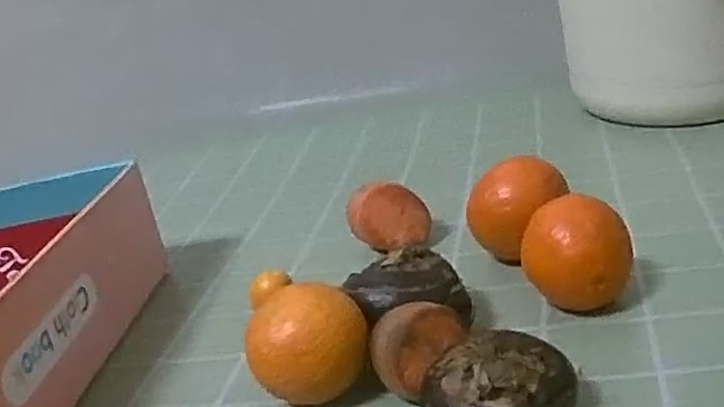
Prompt: Looking at this photo, what's the depth of the small orange fruit at (575, 243)?
Response: Around 10 inches.

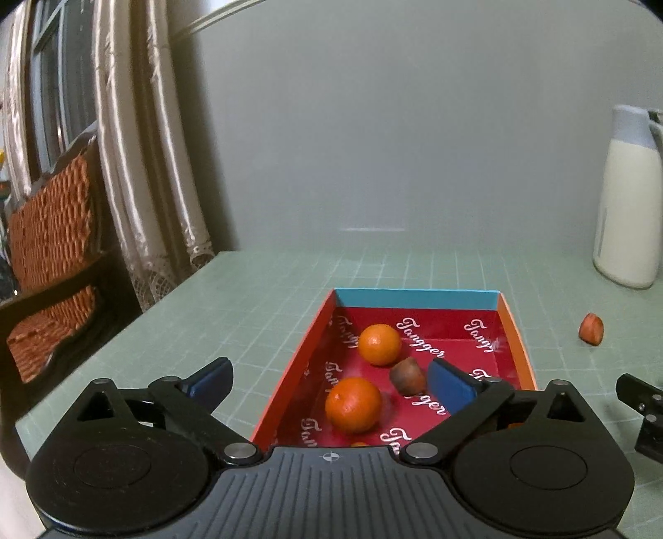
Prompt: Looking at this photo, what's the depth of the small orange ball at (378, 345)?
Response: Around 10 inches.

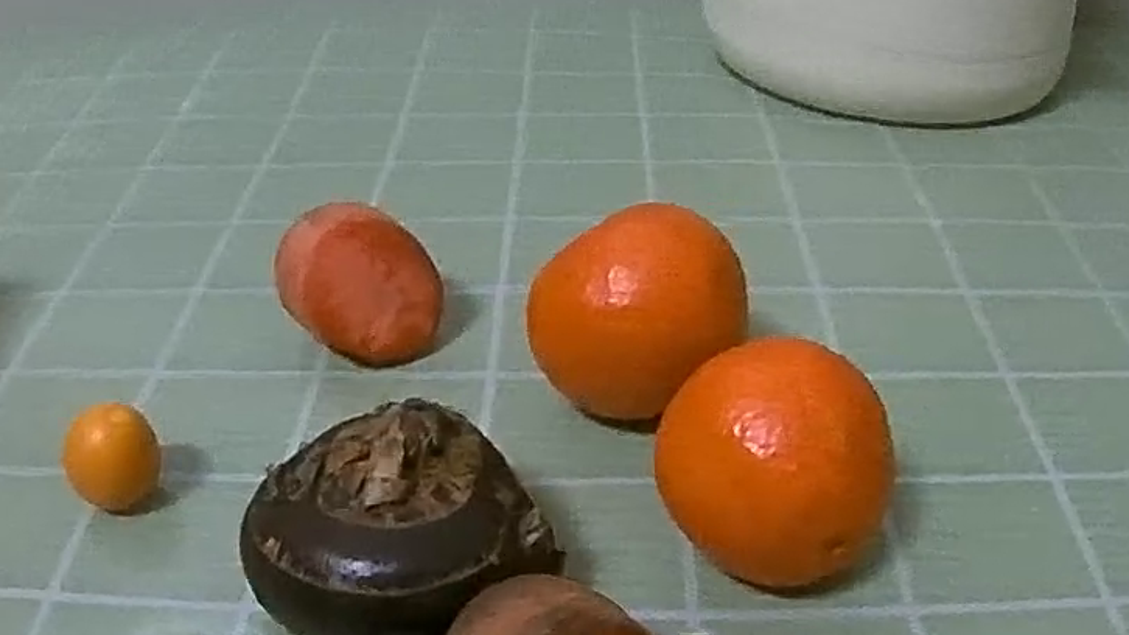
Prompt: Looking at this photo, what's the depth of the small orange fruit at (775, 442)?
Response: Around 7 inches.

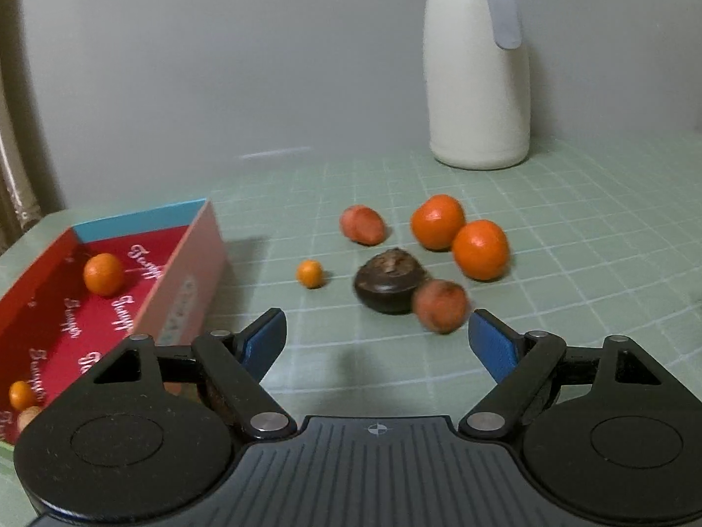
Prompt: Looking at this photo, what's the depth of the small orange fruit at (481, 247)?
Response: Around 9 inches.

